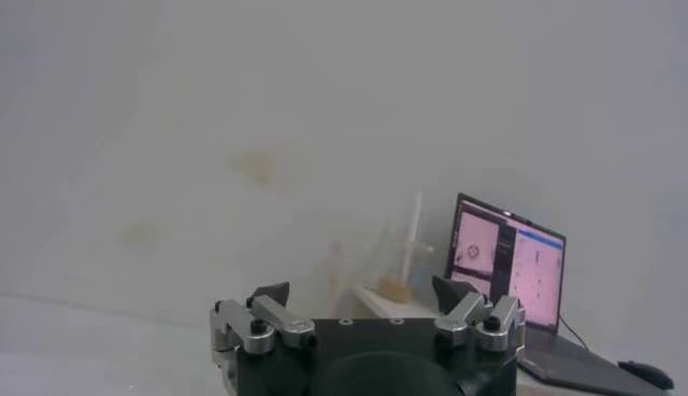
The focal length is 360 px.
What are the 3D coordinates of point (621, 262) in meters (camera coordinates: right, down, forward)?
(0.874, 0.182, 1.113)

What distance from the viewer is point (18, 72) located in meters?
0.55

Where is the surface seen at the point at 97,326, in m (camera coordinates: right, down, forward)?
(-0.389, 0.190, 0.546)

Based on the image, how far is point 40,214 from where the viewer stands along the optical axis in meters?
0.57

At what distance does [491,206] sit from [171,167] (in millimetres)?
689

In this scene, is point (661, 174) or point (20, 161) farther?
point (661, 174)

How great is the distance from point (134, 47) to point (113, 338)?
0.48 meters

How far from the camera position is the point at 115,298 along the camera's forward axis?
61.5 centimetres

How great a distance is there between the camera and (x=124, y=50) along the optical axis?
0.60 metres

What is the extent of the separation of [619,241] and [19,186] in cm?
148.8

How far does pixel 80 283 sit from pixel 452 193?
777 millimetres

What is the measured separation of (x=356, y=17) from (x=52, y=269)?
735mm

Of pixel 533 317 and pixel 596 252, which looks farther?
pixel 596 252

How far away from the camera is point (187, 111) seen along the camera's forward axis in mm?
642

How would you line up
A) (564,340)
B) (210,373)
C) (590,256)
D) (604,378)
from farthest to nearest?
1. (590,256)
2. (564,340)
3. (604,378)
4. (210,373)

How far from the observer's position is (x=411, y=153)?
0.82 m

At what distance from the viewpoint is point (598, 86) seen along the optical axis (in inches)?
39.46

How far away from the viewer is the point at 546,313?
34.31 inches

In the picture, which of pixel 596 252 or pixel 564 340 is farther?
pixel 596 252

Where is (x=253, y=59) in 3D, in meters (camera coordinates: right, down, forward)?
(-0.180, -0.278, 0.679)

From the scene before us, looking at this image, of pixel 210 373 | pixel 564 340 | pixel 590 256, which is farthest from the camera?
pixel 590 256

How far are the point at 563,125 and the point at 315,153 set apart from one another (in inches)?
28.16

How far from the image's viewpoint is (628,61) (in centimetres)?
103.9
